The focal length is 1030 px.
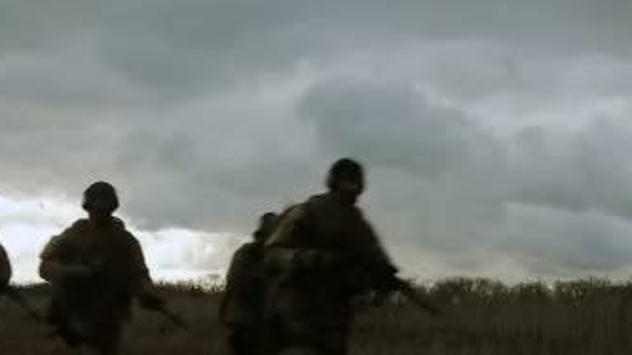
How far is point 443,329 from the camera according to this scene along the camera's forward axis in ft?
59.1

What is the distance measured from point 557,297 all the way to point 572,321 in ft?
13.9

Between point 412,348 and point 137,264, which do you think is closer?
point 137,264

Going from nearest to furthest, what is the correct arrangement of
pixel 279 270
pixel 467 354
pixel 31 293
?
pixel 279 270 → pixel 467 354 → pixel 31 293

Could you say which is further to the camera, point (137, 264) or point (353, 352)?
point (353, 352)

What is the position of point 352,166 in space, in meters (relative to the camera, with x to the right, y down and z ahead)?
(0.26, -0.08, 7.31)

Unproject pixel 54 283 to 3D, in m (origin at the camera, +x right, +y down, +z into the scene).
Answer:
(-2.06, 0.84, 8.27)

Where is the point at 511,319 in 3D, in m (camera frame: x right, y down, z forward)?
(3.29, 2.40, 17.23)

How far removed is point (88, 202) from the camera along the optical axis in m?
8.41

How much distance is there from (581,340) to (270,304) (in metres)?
9.02

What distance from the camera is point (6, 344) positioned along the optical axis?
1591 centimetres

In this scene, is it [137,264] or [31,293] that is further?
[31,293]

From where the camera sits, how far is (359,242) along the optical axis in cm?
731

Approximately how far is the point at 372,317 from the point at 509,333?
3157 millimetres

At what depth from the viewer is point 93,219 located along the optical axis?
333 inches

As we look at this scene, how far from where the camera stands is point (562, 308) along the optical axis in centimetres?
1726

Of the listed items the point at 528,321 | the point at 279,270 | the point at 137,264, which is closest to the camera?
the point at 279,270

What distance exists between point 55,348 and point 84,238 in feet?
25.6

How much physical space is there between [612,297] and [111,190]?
11958 millimetres

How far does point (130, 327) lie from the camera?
1997 centimetres

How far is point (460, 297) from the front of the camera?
73.6 feet

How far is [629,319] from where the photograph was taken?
15.9m

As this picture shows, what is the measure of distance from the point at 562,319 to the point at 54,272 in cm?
1029
